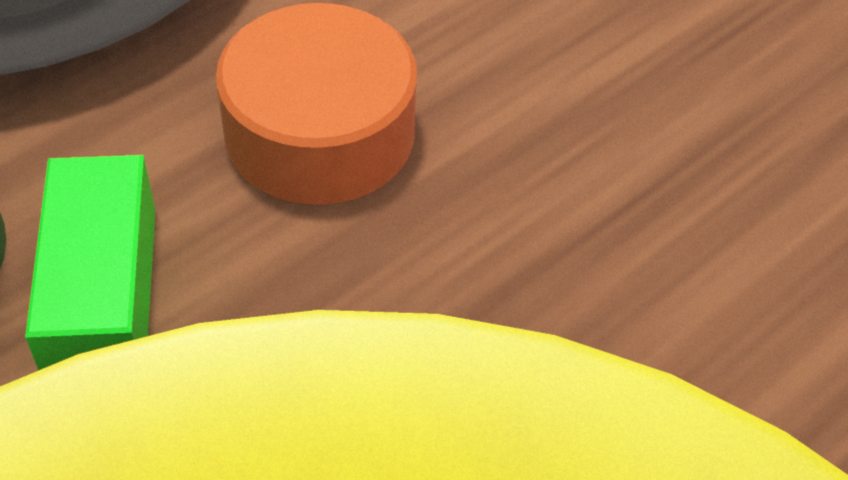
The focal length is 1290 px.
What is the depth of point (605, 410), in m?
0.24
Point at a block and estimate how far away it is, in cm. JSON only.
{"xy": [91, 257], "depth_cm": 25.6}
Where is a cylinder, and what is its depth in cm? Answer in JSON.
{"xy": [317, 102], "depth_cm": 28.0}
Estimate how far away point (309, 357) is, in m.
0.24
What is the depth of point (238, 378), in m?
0.24
